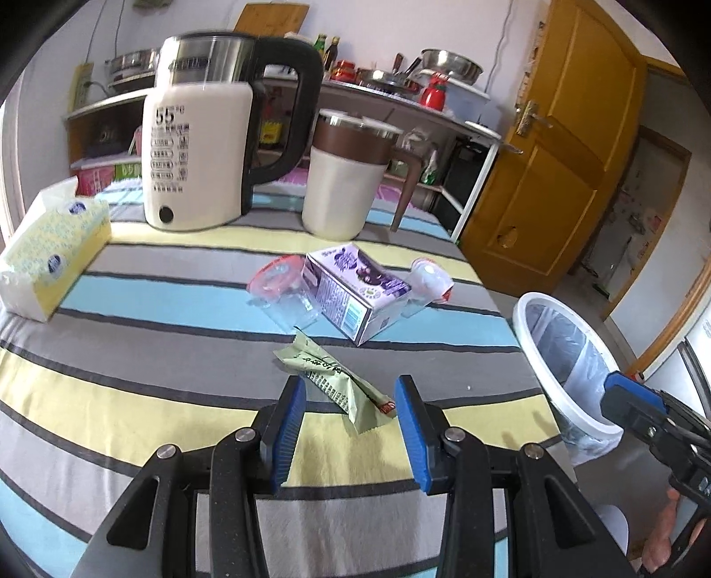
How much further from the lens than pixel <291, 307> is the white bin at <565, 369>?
0.153 meters.
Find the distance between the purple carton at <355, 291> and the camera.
0.181 meters.
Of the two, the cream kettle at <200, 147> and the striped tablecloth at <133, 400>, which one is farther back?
The cream kettle.
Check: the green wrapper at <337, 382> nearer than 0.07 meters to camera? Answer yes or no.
No.
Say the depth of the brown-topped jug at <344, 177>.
0.243 meters.
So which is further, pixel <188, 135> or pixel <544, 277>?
Pixel <544, 277>.
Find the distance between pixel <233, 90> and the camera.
0.175 meters.
